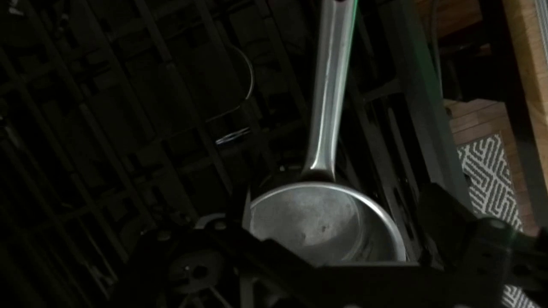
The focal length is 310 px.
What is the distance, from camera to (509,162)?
1.414 meters

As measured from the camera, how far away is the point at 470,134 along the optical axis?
1.386 metres

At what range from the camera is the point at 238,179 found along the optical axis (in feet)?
1.156

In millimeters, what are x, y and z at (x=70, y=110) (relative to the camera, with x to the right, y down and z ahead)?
(-232, -51, 355)

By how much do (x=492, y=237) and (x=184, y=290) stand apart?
10.8cm

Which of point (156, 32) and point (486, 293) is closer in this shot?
point (486, 293)

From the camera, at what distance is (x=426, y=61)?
29.6 cm

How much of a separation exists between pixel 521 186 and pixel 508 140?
23.2 centimetres

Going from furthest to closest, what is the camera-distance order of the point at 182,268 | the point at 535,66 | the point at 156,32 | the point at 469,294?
the point at 535,66, the point at 156,32, the point at 182,268, the point at 469,294

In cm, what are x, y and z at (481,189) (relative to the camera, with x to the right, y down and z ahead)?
(94.4, 15.7, 144.9)

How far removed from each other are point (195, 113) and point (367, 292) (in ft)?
0.853

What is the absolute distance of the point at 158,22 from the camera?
0.968 ft

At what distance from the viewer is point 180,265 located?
0.109 m

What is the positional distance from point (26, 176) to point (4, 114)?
9.1 centimetres

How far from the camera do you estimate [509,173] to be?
142.6 centimetres

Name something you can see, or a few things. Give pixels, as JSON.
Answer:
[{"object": "pot", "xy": [317, 222]}]

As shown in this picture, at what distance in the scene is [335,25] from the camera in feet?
0.687
